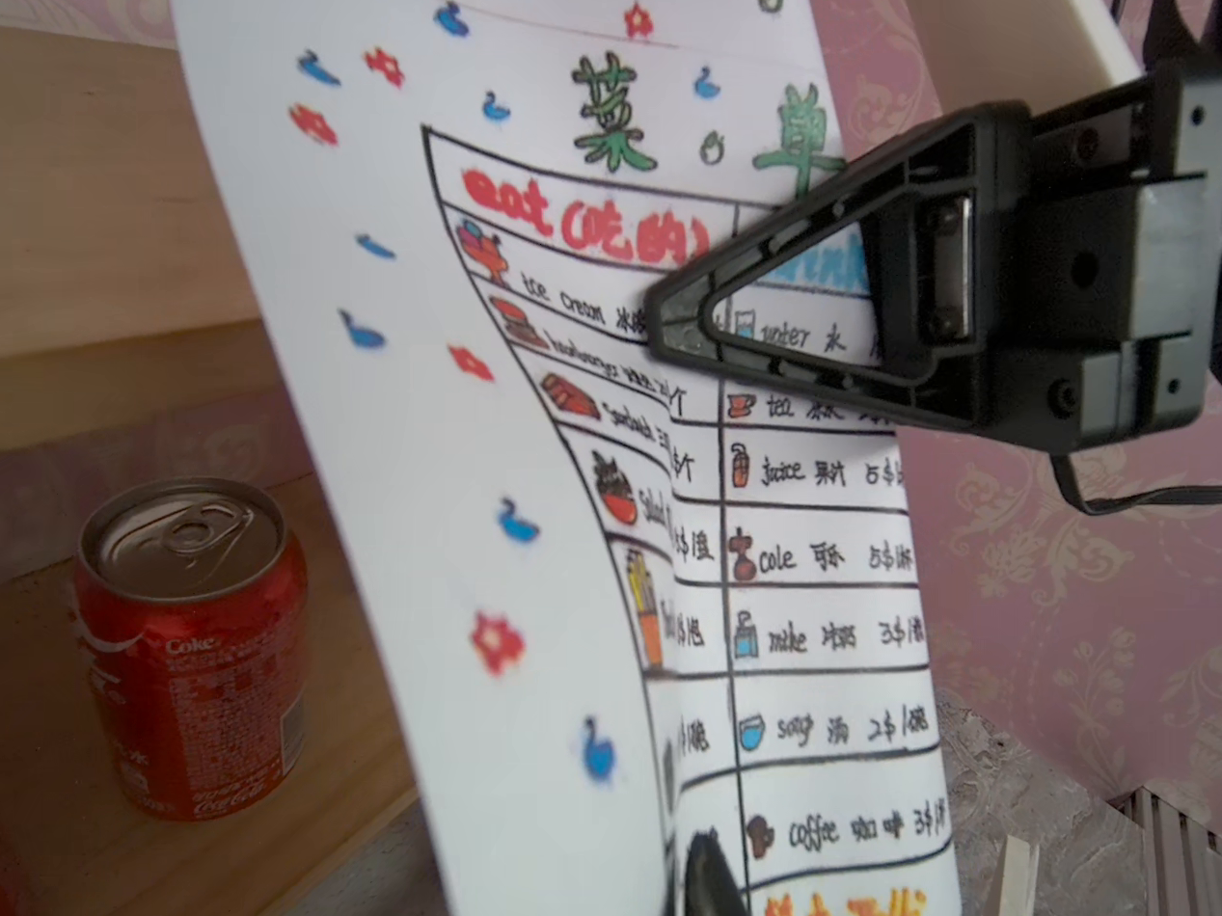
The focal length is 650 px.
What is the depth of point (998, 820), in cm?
64.4
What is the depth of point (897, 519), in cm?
17.4
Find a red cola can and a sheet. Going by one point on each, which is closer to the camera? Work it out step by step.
Red cola can: at (188, 558), depth: about 19.9 cm
Sheet: at (497, 120), depth: about 13.7 cm
Comparison: 13.7 < 19.9
Closer: sheet
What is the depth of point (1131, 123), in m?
0.12
